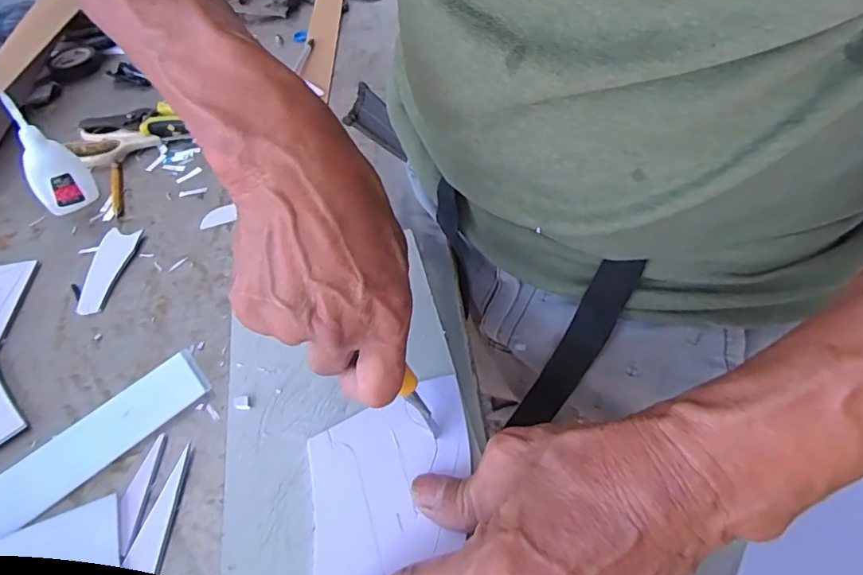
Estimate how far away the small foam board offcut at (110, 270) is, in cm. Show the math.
Edges: (138, 230), (86, 315)
Physical size across the line of sight ≈ 7.7 cm
Apparent size = √((138 − 86)² + (315 − 230)²) = 100 px
Focal length ≈ 530 px
Depth = focal length × physical size ÷ apparent size = 530 × 7.7 ÷ 100 = 40.8 cm
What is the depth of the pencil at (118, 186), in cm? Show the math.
Edges: (115, 161), (117, 217)
Physical size across the line of sight ≈ 5.2 cm
Apparent size = √((117 − 115)² + (217 − 161)²) = 56 px
Depth = focal length × physical size ÷ apparent size = 530 × 5.2 ÷ 56 = 49.2 cm
